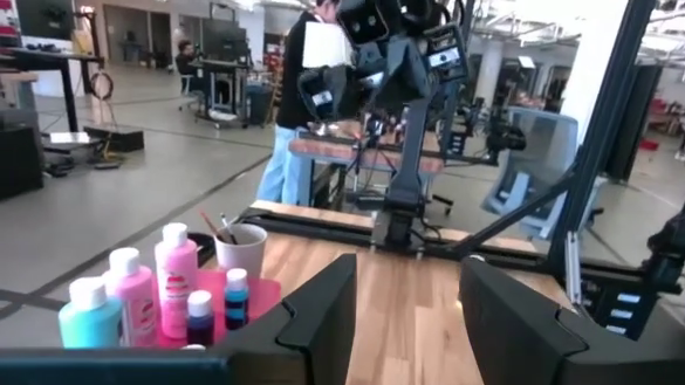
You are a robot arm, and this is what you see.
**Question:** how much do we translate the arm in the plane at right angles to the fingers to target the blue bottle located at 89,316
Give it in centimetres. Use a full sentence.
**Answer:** The sideways and vertical offset from the gripper's axis to the blue bottle located at 89,316 is 28.3 cm to the left and 15.8 cm down.

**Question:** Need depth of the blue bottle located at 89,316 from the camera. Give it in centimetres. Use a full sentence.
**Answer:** From where the picture was taken, the blue bottle located at 89,316 is about 35.5 cm away.

